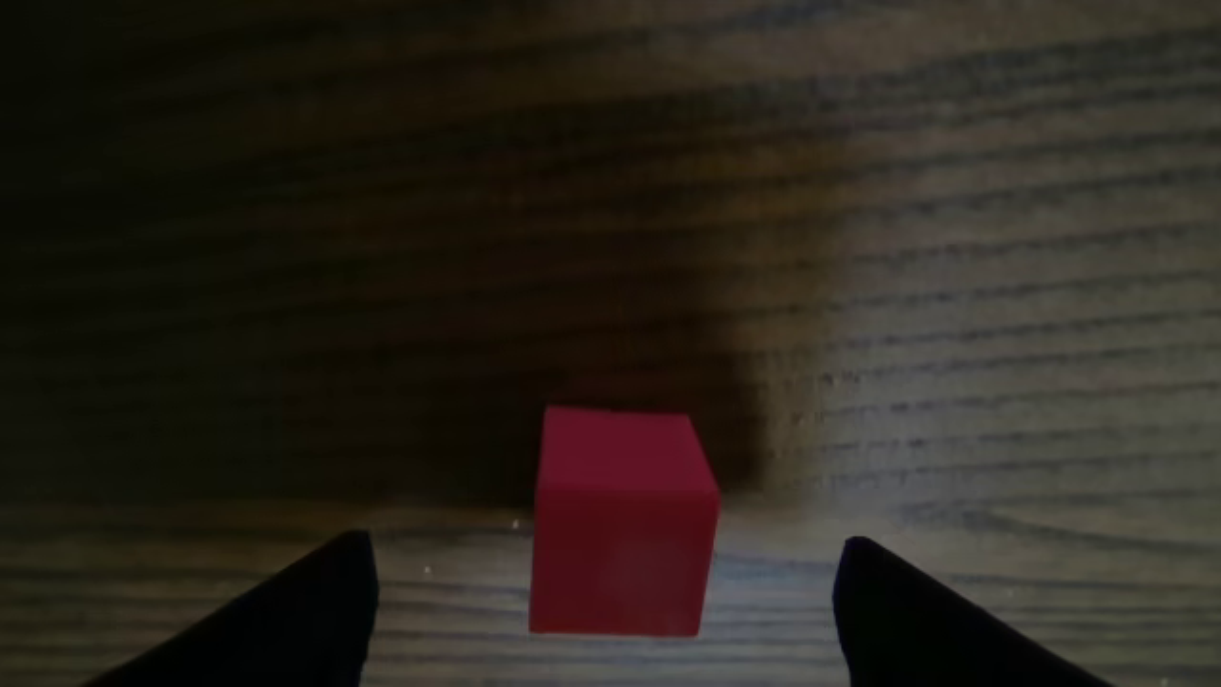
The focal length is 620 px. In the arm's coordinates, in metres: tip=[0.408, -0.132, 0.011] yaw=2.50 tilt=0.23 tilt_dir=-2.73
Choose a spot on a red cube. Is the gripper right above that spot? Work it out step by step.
Red cube: at (624, 520)
Where the gripper would land: (598, 573)
Gap right in the image ≈ 0.003 m
Gap up in the image ≈ 0.015 m
Image right, in the arm's axes = (cos(yaw), sin(yaw)) = (cos(2.50), sin(2.50)) = (-0.801, 0.598)
Image up, in the arm's axes = (-sin(yaw), cos(yaw)) = (-0.598, -0.801)
Move = gap right · image right + gap up · image up = 0.003 · (-0.801, 0.598) + 0.015 · (-0.598, -0.801) = (-0.011, -0.010) m
Target = tip + move = (0.408, -0.132) + (-0.011, -0.010) = (0.397, -0.142) m
Length of the move = √((-0.011)² + (-0.010)²) = 0.015 m
Lined up (within 0.02 m)? 0.015 < 0.02, so yes
